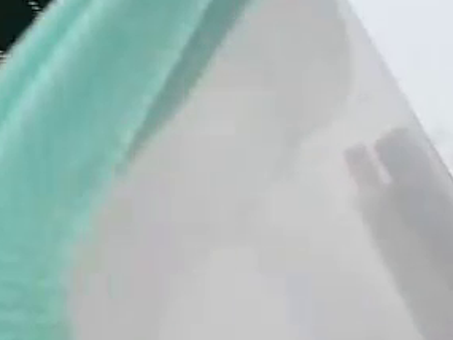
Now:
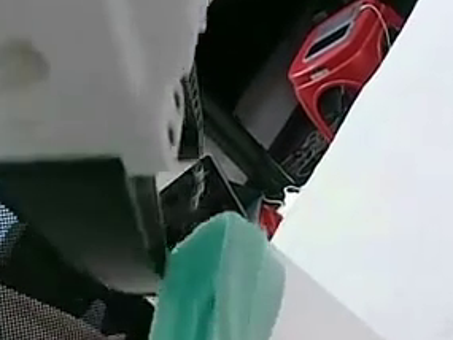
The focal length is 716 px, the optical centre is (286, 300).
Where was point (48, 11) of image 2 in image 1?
out of view
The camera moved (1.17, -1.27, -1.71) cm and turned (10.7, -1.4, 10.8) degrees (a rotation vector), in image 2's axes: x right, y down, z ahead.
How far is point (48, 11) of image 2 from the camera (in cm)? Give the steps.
Match in image 1: out of view, so can't triangulate
Estimated depth ≈ 10.1 cm
